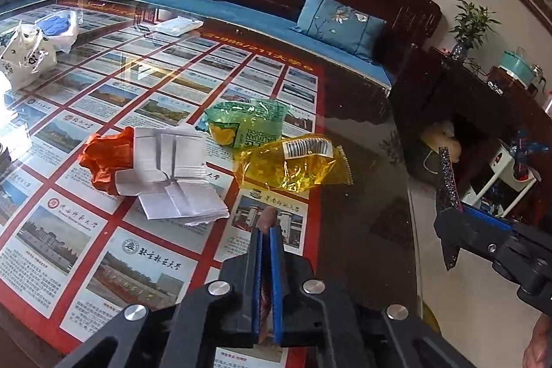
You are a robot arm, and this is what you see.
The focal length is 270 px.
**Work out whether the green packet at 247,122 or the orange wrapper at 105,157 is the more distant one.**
That would be the green packet.

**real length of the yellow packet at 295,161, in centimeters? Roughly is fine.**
12 centimeters end to end.

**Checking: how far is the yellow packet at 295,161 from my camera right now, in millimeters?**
Close to 265 millimeters.

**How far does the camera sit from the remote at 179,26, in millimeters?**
558 millimeters, roughly.

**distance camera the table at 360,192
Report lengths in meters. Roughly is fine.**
The camera is 0.33 meters from the table at 360,192.

